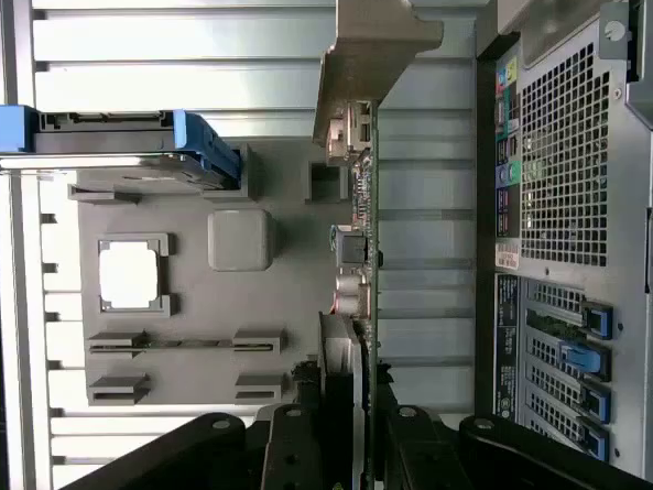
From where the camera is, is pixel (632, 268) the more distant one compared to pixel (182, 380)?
No
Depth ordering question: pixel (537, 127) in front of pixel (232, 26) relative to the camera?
Yes
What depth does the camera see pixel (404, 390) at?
Approximately 35.0cm
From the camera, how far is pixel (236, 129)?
Approximately 34.2cm
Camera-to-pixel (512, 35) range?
Approximately 28.9cm
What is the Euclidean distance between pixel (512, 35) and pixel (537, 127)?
Approximately 6.8cm
